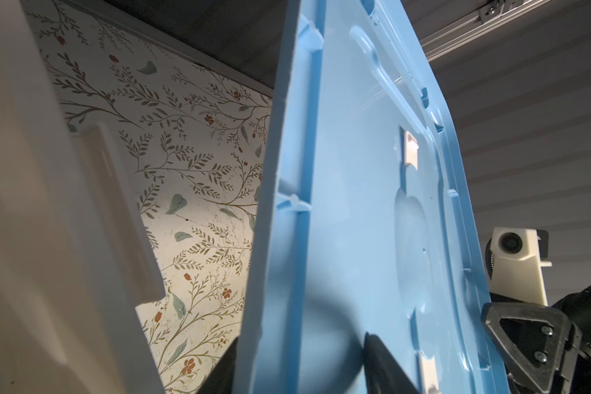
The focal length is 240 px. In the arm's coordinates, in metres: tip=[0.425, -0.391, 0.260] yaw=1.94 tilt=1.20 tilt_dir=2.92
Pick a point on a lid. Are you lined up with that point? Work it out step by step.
Lid: pixel (367, 259)
Where the gripper would land if lowered straight down: (303, 351)
Offset right in the image: about 0.020 m
Offset up in the image: about 0.035 m
Image right, in the arm's axes = (cos(yaw), sin(yaw)) = (cos(1.94), sin(1.94)) = (-0.361, 0.933)
Image up, in the arm's axes = (-sin(yaw), cos(yaw)) = (-0.933, -0.361)
Move = offset right * image right + offset up * image up = 0.020 * (-0.361, 0.933) + 0.035 * (-0.933, -0.361) = (-0.040, 0.006) m
Goal = tip + move = (0.425, -0.391) + (-0.040, 0.006) = (0.385, -0.385) m
Length of the move = sqrt((-0.040)^2 + 0.006^2) = 0.040 m
Lined up (within 0.02 m)? 0.040 >= 0.02, so no
